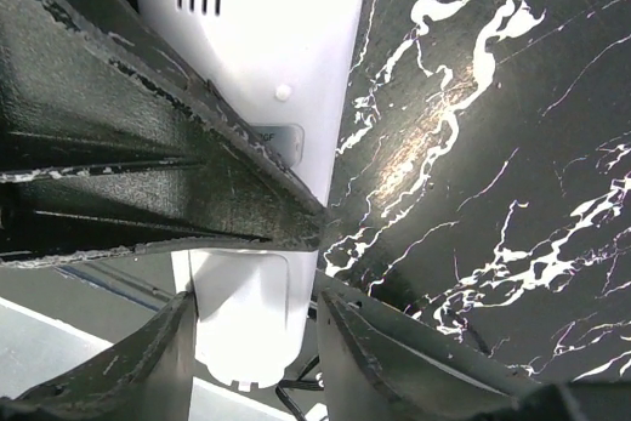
1. Tell me how much farther the gripper must advance to line up with the white remote. Reply in plain English.
The white remote lies ahead of the gripper tips, along the gripper axis, by 0.7 centimeters.
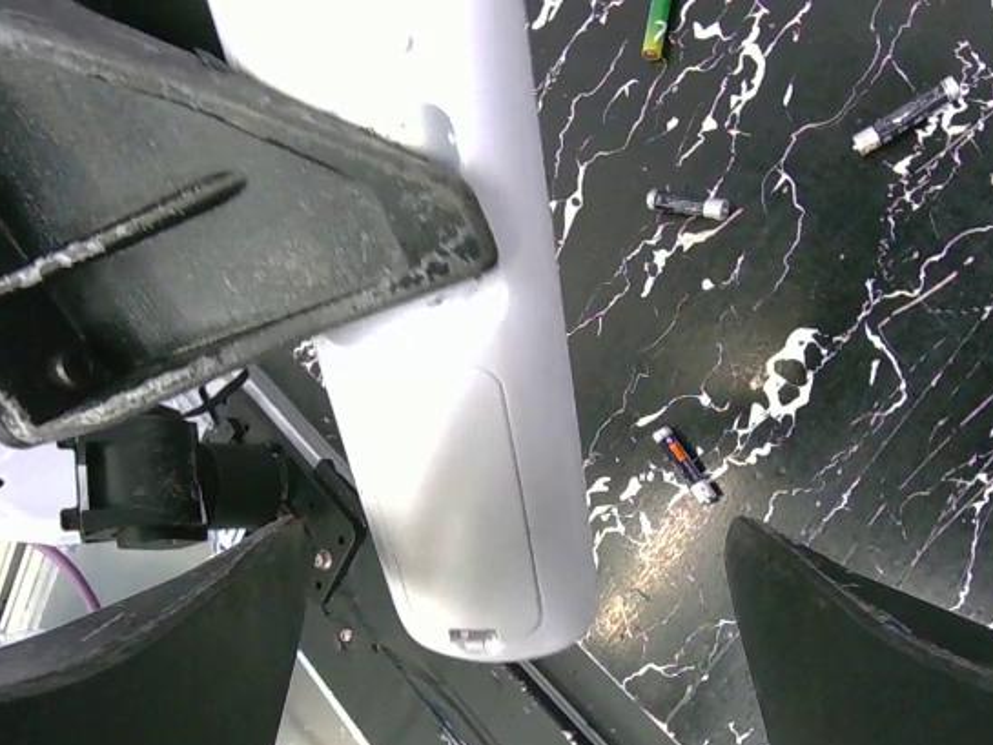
2. Tell me how much farther the gripper must advance to line up with the green battery. Reply in plain English.
The green battery lies ahead of the gripper tips, along the gripper axis, by 32.0 centimeters.
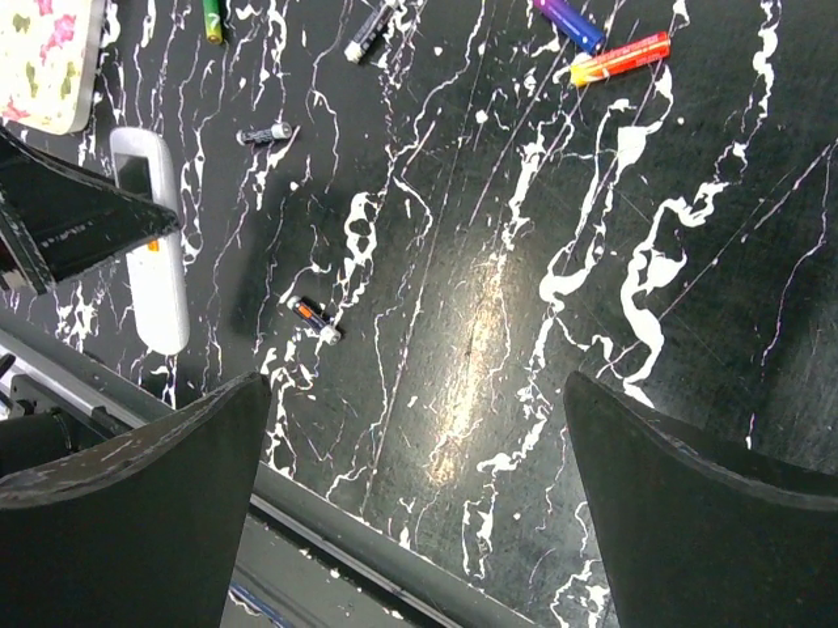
3. Tell me how much farther the gripper must advance to line up with the red-orange battery located at column 647, row 51. Reply in plain English.
The red-orange battery located at column 647, row 51 lies ahead of the gripper tips, along the gripper axis, by 16.0 centimeters.
